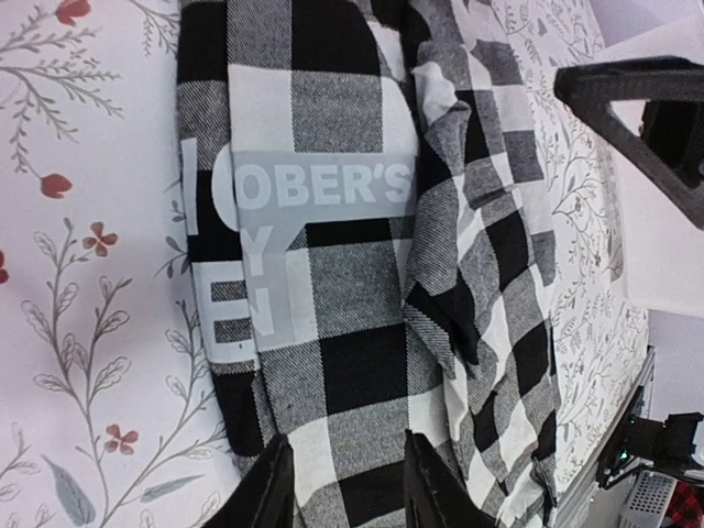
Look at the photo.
- Check if the point at (608, 175) is closer to camera than the point at (503, 303).
= No.
- From the point at (608, 175), how far is the point at (325, 29), in centimetres? Leave out the unit.
= 39.8
- What's the depth to the point at (61, 396), in centimetres? Leave out the unit.
= 10.2
- How far from the camera would you say the point at (332, 341) is, in centimetres? Leave out the unit.
= 14.1
- Can you tell how far the point at (325, 29) is from the camera, in centimetres? Leave out the unit.
= 13.4
- How far is the point at (311, 198) from where the picture was taken, in centimetres? Leave out the unit.
= 13.8
- Estimate how far from the lens the point at (344, 424) is. [centimetres] Leave out the unit.
= 14.6
